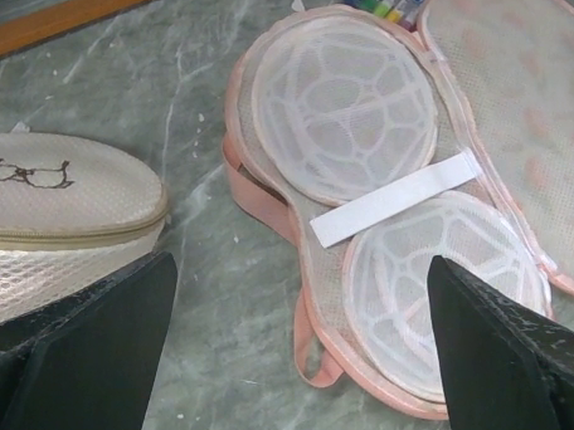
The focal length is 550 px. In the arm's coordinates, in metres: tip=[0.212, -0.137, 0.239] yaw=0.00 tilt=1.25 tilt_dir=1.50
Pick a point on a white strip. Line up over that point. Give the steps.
White strip: pixel (456, 171)
Where the gripper would land: (240, 345)
Offset right in the picture ≈ 0.154 m
Offset up in the picture ≈ 0.133 m
Picture right, in the arm's axes = (cos(yaw), sin(yaw)) = (cos(0.00), sin(0.00)) = (1.000, 0.000)
Picture up, in the arm's axes = (-sin(yaw), cos(yaw)) = (0.000, 1.000)
Move = offset right * picture right + offset up * picture up = 0.154 * (1.000, 0.000) + 0.133 * (0.000, 1.000) = (0.154, 0.133) m
New position = tip + move = (0.212, -0.137) + (0.154, 0.133) = (0.366, -0.004) m
Distance to move = sqrt(0.154^2 + 0.133^2) = 0.203 m
Lined up before moving (within 0.02 m)? 0.203 >= 0.02, so no
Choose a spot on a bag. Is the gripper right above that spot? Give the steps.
Bag: pixel (419, 143)
Where the gripper would land: (240, 345)
Offset right in the picture ≈ 0.122 m
Offset up in the picture ≈ 0.149 m
Picture right, in the arm's axes = (cos(yaw), sin(yaw)) = (cos(0.00), sin(0.00)) = (1.000, 0.000)
Picture up, in the arm's axes = (-sin(yaw), cos(yaw)) = (0.000, 1.000)
Move = offset right * picture right + offset up * picture up = 0.122 * (1.000, 0.000) + 0.149 * (0.000, 1.000) = (0.122, 0.149) m
New position = tip + move = (0.212, -0.137) + (0.122, 0.149) = (0.334, 0.012) m
Distance to move = sqrt(0.122^2 + 0.149^2) = 0.193 m
Lined up (within 0.02 m)? 0.193 >= 0.02, so no
